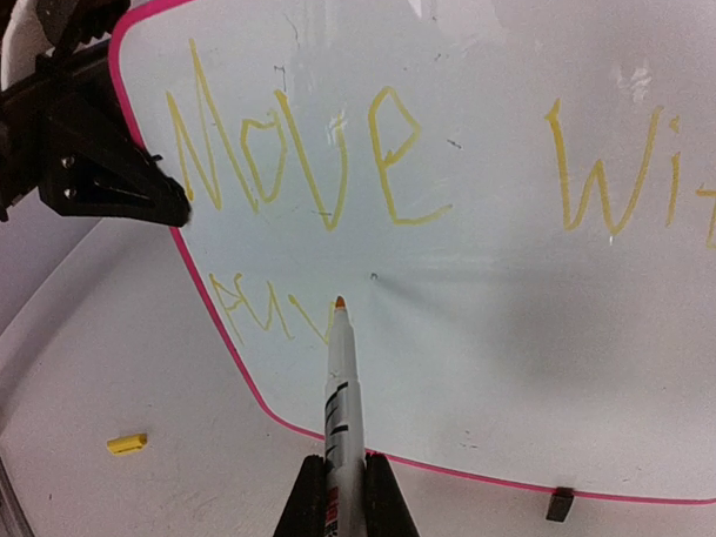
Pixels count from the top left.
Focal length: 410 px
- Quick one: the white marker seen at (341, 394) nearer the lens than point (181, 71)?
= Yes
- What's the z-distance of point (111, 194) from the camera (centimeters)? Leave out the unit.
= 17.6
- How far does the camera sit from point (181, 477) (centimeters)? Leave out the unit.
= 29.1
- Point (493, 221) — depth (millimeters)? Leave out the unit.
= 129
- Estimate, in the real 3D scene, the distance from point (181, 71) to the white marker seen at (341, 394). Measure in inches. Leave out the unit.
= 5.1
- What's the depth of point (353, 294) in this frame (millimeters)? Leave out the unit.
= 174
